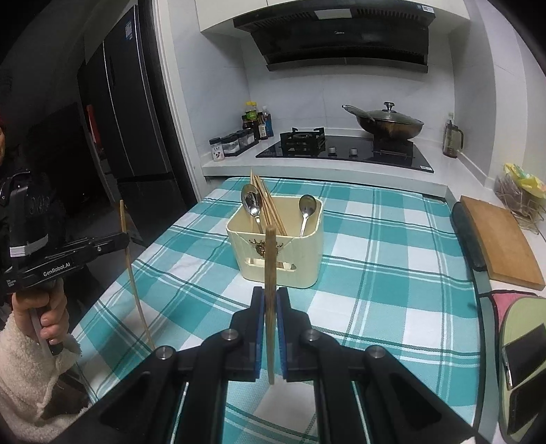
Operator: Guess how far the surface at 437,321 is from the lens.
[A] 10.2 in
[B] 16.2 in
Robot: [A] 10.2 in
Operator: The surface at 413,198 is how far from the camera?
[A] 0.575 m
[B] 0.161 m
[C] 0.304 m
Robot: [A] 0.575 m
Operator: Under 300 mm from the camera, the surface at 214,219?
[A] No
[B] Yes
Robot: [A] No
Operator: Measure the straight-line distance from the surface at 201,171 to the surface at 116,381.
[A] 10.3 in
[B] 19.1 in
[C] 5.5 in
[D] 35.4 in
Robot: [D] 35.4 in
